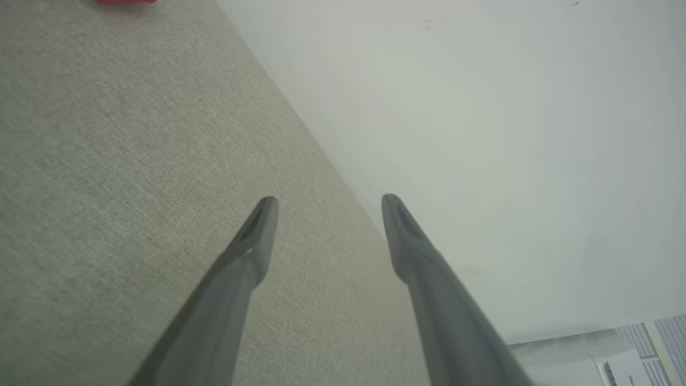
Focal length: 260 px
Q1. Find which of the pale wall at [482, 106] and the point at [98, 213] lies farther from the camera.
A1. the pale wall at [482, 106]

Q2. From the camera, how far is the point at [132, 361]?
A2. approx. 13.4 centimeters

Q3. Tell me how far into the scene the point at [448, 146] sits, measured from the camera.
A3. approx. 63.0 centimeters

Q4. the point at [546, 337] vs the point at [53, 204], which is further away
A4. the point at [546, 337]

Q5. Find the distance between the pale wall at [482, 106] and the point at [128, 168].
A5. approx. 62.5 centimeters

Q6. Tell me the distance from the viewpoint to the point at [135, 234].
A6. approx. 15.6 centimeters

